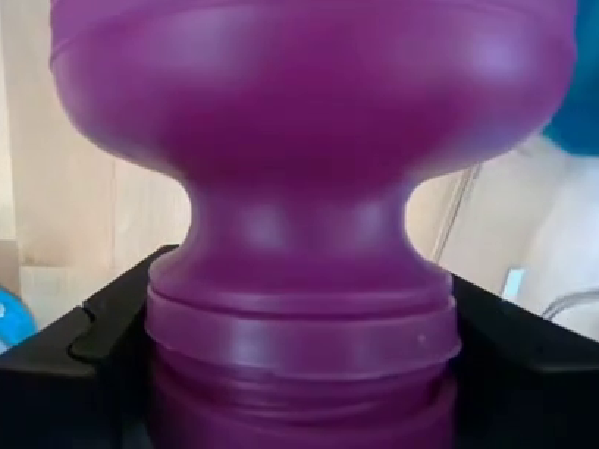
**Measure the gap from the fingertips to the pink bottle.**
The gap between the jaw tips and the pink bottle is about 6.3 centimeters.

